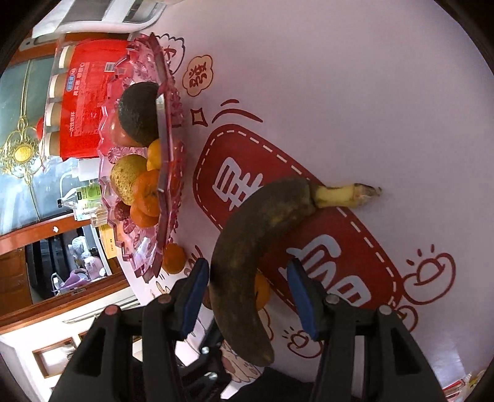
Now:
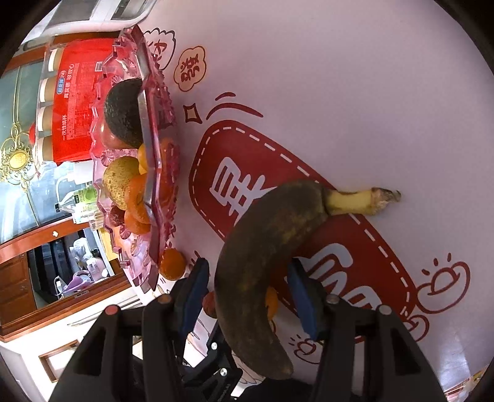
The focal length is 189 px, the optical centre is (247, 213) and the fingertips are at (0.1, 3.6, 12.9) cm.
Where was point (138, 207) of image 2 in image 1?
[145, 199]
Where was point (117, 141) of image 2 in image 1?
[128, 139]
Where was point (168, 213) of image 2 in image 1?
[175, 205]
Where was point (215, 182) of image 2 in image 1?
[218, 180]
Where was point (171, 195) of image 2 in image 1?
[178, 189]
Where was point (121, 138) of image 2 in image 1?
[132, 136]
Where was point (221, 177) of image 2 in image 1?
[223, 175]
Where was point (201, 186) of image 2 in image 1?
[205, 183]
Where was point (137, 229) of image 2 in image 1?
[142, 223]
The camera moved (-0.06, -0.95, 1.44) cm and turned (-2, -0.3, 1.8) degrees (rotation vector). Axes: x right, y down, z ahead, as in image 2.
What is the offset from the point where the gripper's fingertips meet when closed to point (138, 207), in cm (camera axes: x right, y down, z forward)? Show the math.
Match in image 1: (145, 199)
Lens distortion: significant, but it mostly cancels in the depth
Without the rotation = (145, 199) rotated by (2, 0.3, -1.8) degrees = (145, 196)
Parallax in y = 196 - 207 = -11 px
Pixels from centre = 196 - 213 = -17 px
Depth = (focal length * move down - pixels from centre * move ahead) / parallax = (189 * (-0.95) - (-17) * 1.44) / (-11) = (-179.55 - (-24.48)) / (-11) = -155.07 / (-11) = 14.1 cm
Right of the camera: about -9.2 cm
Down from the camera: about -0.5 cm
Offset = (right, down, depth) - fingertips = (-9.2, -0.5, 14.1) - (0.1, 3.6, 12.9) = (-9.3, -4.1, 1.2) cm
Would closing now pinch that exact spot? no
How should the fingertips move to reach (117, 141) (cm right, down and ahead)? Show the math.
Match in image 1: (128, 139)
Lens distortion: too large to triangulate
Depth by eye: about 15.9 cm
Right of the camera: about -14.1 cm
Down from the camera: about -7.8 cm
Offset = (right, down, depth) - fingertips = (-14.1, -7.8, 15.9) - (0.1, 3.6, 12.9) = (-14.2, -11.4, 3.0) cm
Would closing now pinch that exact spot? no
